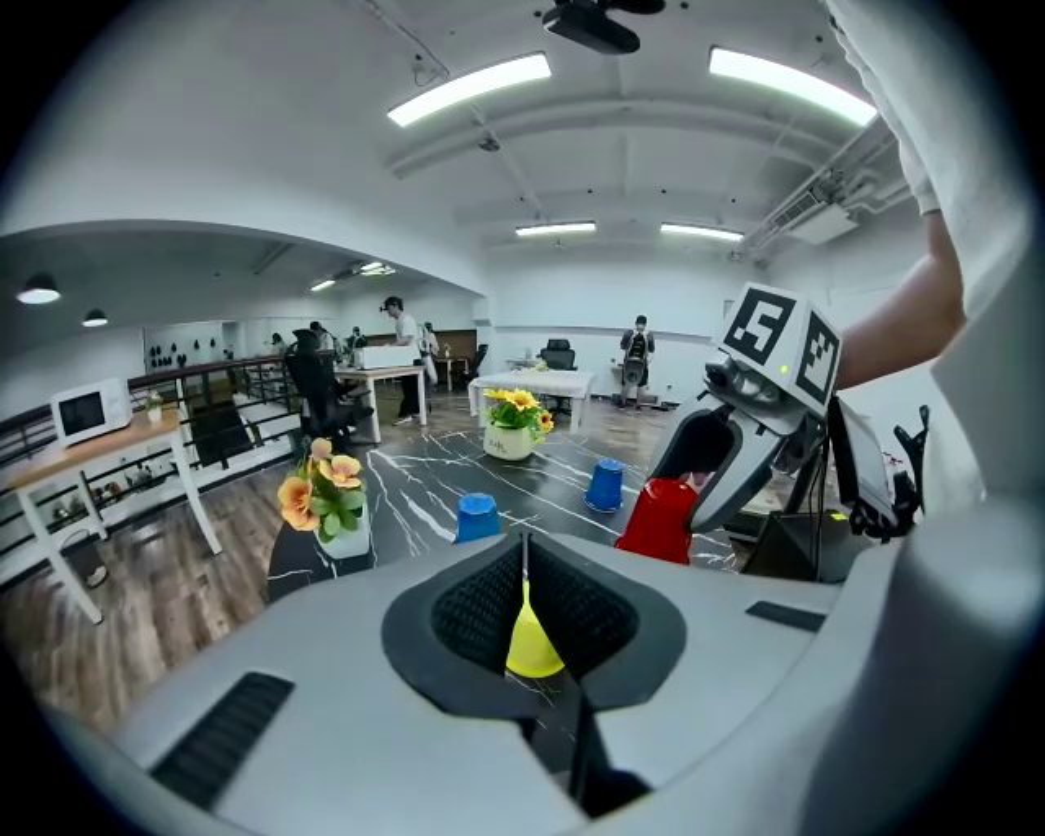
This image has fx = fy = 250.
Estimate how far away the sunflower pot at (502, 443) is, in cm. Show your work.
Actual size ≈ 12.4 cm
Edge pixels: (483, 439), (532, 446)
Size in pixels = √((532 − 483)² + (446 − 439)²) = 49 px
Distance from the camera = focal length × actual size / size in pixels = 250 × 12.4 / 49 = 63.3 cm
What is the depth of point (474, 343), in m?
5.541
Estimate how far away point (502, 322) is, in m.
5.332
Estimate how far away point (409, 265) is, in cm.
311.8
